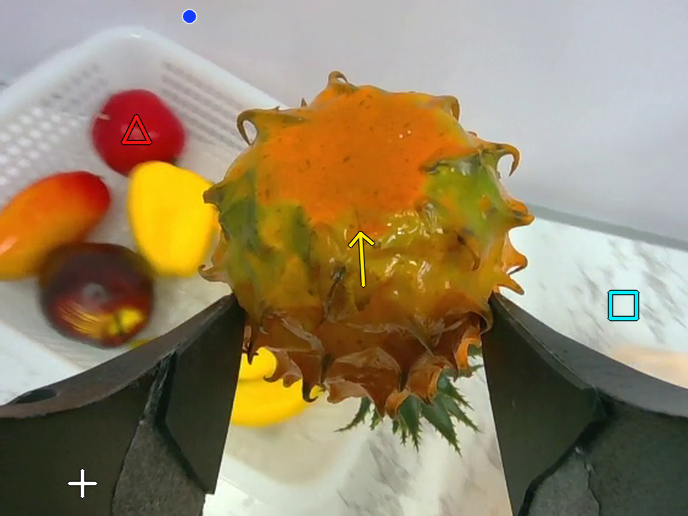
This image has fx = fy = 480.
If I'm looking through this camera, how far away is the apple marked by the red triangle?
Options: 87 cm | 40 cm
40 cm
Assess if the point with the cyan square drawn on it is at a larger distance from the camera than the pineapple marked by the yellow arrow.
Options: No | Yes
Yes
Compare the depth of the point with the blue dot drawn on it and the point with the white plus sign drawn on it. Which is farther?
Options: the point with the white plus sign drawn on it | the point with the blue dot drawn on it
the point with the blue dot drawn on it
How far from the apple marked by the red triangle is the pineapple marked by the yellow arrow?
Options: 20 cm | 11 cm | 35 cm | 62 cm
35 cm
